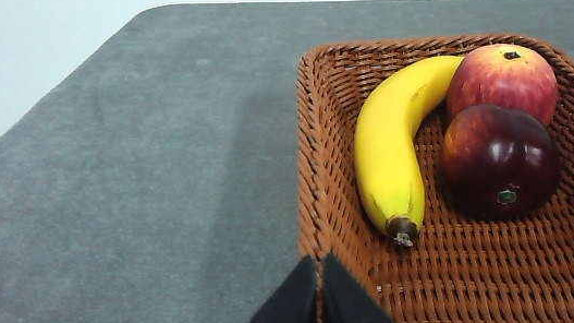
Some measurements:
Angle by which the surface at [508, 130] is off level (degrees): 23 deg
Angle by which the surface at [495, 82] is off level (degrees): 38 deg
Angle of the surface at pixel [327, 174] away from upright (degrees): 29 deg
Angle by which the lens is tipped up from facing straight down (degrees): 56 deg
